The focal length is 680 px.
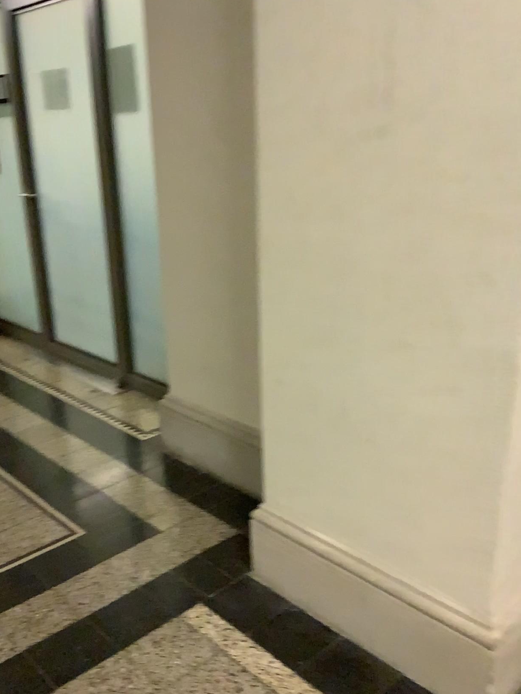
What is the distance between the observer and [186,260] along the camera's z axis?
274 cm

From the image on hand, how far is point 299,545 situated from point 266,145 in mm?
1138

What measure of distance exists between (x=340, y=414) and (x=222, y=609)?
2.43 ft

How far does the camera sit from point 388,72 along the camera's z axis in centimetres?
147

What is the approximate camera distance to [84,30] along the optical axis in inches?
137

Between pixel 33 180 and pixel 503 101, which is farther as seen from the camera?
pixel 33 180

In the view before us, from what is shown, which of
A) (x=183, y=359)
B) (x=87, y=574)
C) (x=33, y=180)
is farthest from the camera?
(x=33, y=180)

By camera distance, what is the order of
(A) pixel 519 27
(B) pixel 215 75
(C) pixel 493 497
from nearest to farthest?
(A) pixel 519 27 → (C) pixel 493 497 → (B) pixel 215 75

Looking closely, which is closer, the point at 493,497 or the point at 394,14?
the point at 394,14

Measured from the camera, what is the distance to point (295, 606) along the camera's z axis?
2.05 metres

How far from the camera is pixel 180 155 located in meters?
2.60

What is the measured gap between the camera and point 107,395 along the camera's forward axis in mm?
3747

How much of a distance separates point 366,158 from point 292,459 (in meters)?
0.88

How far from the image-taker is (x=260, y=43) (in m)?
1.70

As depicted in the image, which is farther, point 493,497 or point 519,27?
point 493,497

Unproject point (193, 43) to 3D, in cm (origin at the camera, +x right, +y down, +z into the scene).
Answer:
(-24, -108, 242)

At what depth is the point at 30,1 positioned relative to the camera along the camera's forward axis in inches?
141

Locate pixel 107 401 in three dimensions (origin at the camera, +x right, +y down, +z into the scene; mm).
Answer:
(-833, 296, 3663)

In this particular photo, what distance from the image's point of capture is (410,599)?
174 cm

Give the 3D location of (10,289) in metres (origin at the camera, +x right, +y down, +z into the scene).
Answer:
(-1.71, -0.39, 4.62)

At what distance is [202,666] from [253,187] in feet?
4.31

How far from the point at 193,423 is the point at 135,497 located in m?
0.40

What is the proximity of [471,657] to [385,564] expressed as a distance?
0.29m
